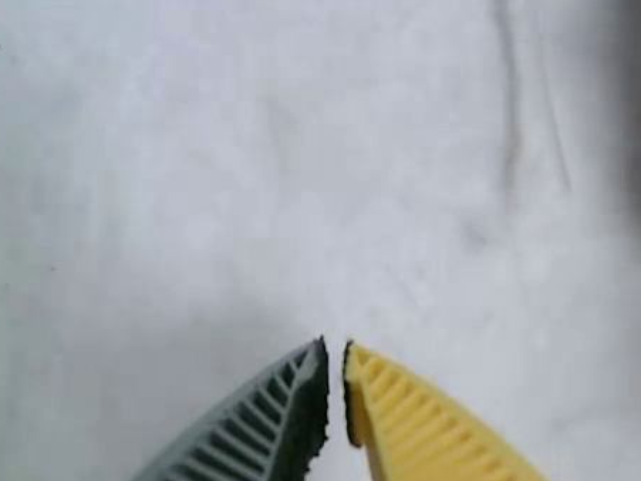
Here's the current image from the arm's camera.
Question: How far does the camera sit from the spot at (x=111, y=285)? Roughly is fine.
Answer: 17 cm

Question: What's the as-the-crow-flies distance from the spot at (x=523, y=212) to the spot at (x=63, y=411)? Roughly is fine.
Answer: 12 cm

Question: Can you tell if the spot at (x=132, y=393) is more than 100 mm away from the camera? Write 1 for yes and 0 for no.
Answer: 1

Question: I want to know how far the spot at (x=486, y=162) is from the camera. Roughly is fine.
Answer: 16 cm

